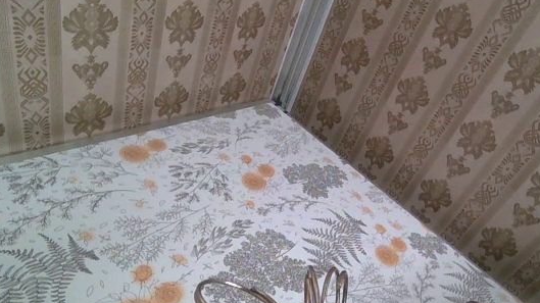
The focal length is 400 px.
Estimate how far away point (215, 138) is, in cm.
68.5
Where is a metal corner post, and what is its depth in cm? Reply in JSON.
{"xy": [312, 16], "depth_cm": 78.9}
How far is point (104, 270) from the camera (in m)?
0.433
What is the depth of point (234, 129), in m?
0.726
